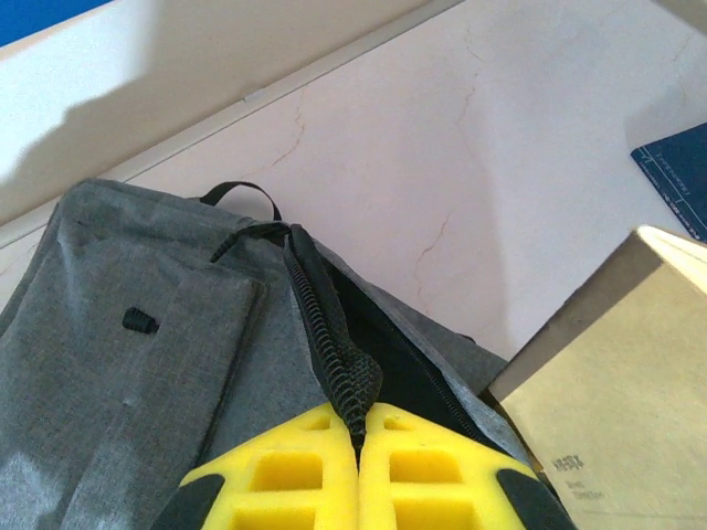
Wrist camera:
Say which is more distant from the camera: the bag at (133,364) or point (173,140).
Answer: point (173,140)
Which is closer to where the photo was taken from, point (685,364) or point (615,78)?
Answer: point (685,364)
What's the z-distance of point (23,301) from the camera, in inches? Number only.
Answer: 13.1
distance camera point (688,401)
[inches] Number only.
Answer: 3.7
